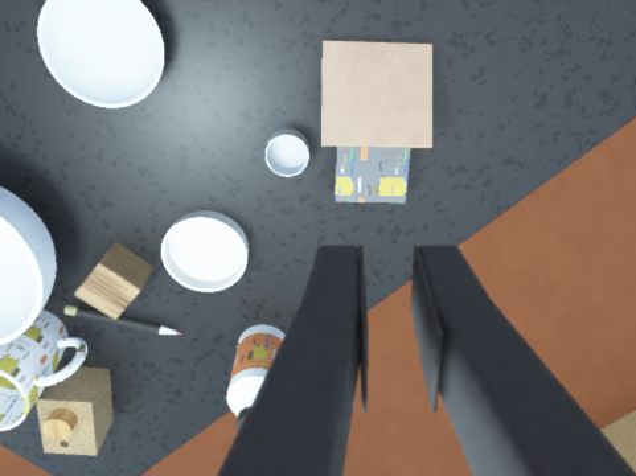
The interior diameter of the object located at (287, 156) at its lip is 1.5 inches.
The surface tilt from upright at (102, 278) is 90°.
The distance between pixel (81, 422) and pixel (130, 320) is 5.0 inches.
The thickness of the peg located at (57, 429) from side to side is 1.2 inches.
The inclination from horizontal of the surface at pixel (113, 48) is 0°.
